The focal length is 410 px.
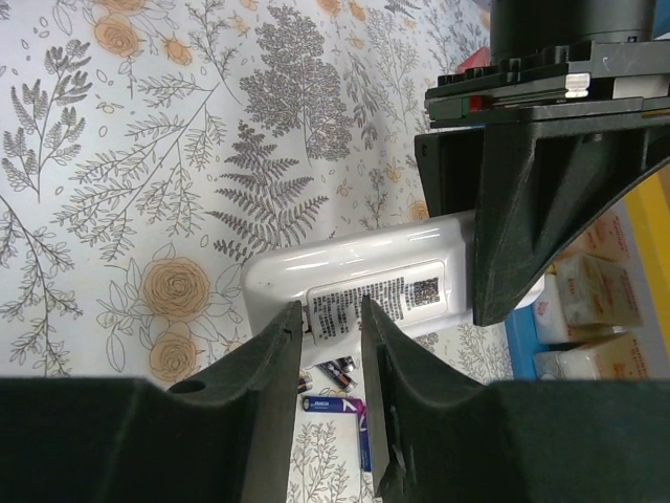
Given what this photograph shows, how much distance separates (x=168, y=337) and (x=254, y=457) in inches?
7.66

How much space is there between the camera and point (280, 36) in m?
0.356

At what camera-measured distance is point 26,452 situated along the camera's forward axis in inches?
1.23

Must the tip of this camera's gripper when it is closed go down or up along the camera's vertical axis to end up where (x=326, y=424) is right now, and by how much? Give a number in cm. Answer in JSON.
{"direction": "down", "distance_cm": 9.5}

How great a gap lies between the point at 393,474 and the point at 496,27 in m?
0.165

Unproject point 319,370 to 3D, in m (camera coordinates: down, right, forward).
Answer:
(0.079, -0.011, 0.286)

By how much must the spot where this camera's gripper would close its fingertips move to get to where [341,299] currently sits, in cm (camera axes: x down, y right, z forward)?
(-0.3, 0.4, 0.1)

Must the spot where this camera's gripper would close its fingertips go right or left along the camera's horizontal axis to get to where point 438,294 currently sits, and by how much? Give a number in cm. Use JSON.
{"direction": "right", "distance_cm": 4.2}

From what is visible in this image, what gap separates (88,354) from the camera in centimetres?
21.4

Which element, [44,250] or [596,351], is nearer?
[44,250]

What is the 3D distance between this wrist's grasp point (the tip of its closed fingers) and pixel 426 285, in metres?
0.039

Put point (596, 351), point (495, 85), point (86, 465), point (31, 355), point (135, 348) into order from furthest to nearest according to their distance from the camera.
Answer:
point (596, 351) → point (135, 348) → point (31, 355) → point (495, 85) → point (86, 465)

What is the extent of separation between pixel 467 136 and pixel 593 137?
0.048 meters

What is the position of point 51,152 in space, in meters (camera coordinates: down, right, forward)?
(-0.059, -0.161, 0.231)

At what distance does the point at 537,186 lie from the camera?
0.152 metres

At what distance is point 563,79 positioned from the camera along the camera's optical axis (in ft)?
0.389

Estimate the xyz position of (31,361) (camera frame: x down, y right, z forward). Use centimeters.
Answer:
(5.2, -15.0, 20.0)

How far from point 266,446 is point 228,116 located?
27.7 centimetres

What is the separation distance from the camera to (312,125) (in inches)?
13.71

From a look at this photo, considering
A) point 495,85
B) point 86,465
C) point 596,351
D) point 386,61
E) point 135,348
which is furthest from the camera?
point 386,61

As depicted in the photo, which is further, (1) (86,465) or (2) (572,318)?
(2) (572,318)

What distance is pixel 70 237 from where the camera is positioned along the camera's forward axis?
22.5cm

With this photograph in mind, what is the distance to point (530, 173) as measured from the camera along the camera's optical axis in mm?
148

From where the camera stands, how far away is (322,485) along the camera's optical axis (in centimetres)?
26.4

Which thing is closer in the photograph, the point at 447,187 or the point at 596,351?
the point at 447,187

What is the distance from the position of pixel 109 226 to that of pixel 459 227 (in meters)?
0.195
